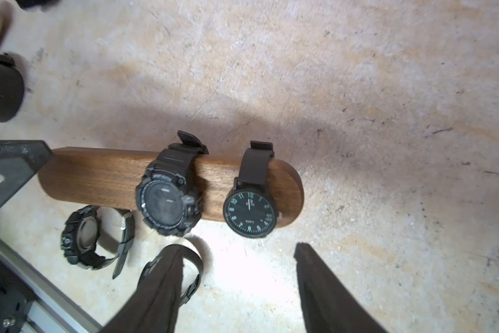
Aligning the TCP with the brown wooden stand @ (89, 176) requires a shift to the left.
The round-faced black watch @ (81, 233) has a depth from the camera of 24cm.
Measured at the fingertips, my distance to the chunky black watch @ (167, 191) is 8cm.
The approach-axis offset between the TCP and the brown wooden stand is 10cm.
